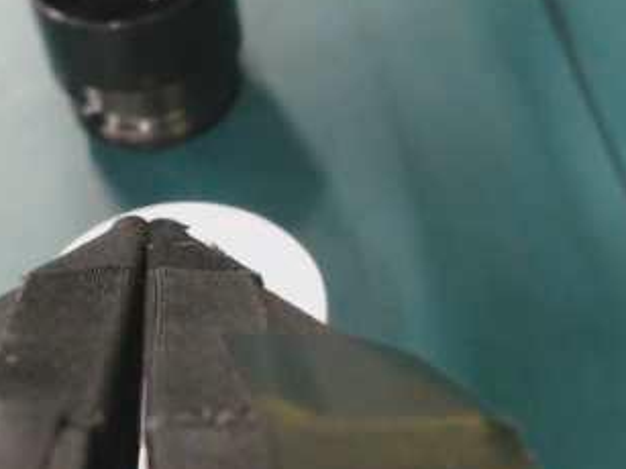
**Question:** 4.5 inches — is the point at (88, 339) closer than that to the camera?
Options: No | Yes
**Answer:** Yes

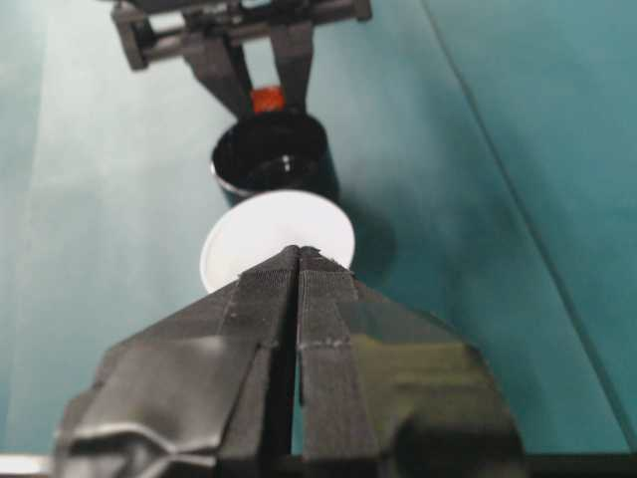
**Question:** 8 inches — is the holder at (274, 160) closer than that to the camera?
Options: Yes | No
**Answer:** No

